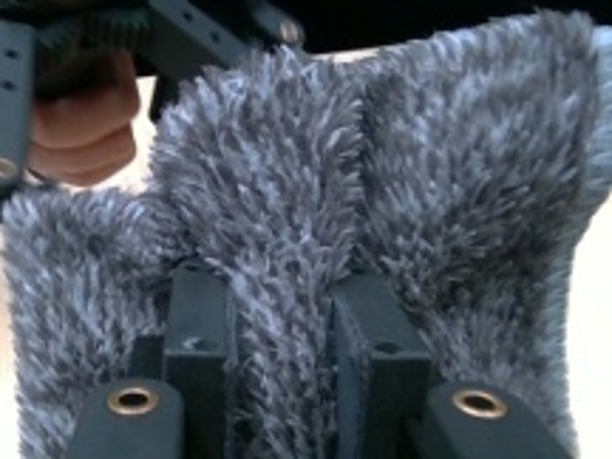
Which has the lower depth value, the spot at x=596, y=264 or the spot at x=245, y=284? spot at x=245, y=284
Which has the lower depth value, the spot at x=375, y=443 or the spot at x=551, y=372? spot at x=375, y=443
Based on this photo, what's the distance between the spot at x=596, y=264 and the spot at x=375, y=443 in inches? Round it. Just the number. 13
How far into the scene is the spot at x=457, y=222, counting from the camera in inches? Round it. Just the number. 4
